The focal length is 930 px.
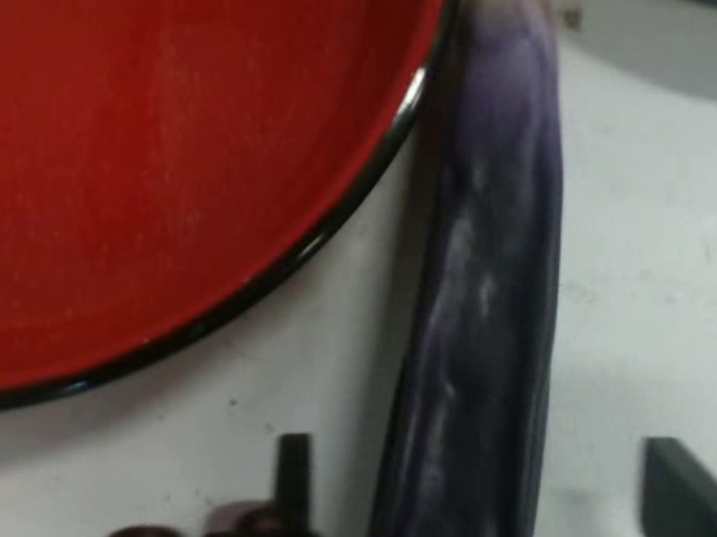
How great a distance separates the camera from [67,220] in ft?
0.794

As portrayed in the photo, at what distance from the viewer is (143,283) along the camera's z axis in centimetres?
23.5

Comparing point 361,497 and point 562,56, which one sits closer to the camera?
point 361,497

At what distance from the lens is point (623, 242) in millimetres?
238

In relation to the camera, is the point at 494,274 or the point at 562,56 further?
the point at 562,56

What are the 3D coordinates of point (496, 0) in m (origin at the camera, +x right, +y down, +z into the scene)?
(0.034, -0.066, 0.238)

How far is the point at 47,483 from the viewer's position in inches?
8.89

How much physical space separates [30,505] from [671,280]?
16.6 centimetres

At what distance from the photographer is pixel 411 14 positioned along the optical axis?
233 millimetres

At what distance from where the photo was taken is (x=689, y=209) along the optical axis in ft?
0.788

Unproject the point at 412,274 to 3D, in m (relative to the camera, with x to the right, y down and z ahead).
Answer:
(0.014, 0.002, 0.238)

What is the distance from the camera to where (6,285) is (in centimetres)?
23.7

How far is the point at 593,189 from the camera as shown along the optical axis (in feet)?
0.796

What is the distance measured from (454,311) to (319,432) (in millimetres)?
46

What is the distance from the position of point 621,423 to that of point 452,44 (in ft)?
0.345

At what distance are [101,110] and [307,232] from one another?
0.074m

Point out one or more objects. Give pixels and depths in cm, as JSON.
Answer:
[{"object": "eggplant", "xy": [483, 384], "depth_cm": 20.6}]
